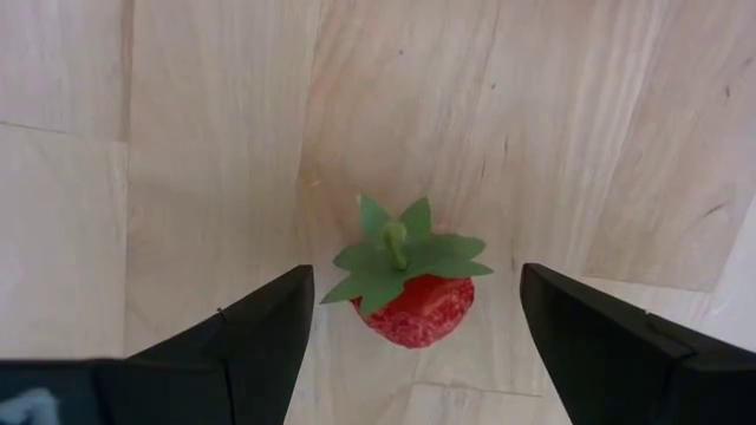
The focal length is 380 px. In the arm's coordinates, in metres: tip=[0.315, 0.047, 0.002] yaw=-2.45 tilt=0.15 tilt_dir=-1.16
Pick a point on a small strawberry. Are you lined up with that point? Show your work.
Small strawberry: pixel (408, 287)
Spot straight below the gripper: (416, 280)
Error right in the picture ≈ -0.003 m
Error up in the picture ≈ 0.004 m
Picture right, in the arm's axes = (cos(yaw), sin(yaw)) = (cos(-2.45), sin(-2.45)) = (-0.770, -0.638)
Picture up, in the arm's axes = (-sin(yaw), cos(yaw)) = (0.638, -0.770)
Move = error right · picture right + error up · picture up = -0.003 · (-0.770, -0.638) + 0.004 · (0.638, -0.770) = (0.005, -0.001) m
Goal = tip + move = (0.315, 0.047) + (0.005, -0.001) = (0.320, 0.046) m
Length of the move = √(0.005² + (-0.001)²) = 0.005 m
Lined up (within 0.02 m)? 0.005 < 0.02, so yes
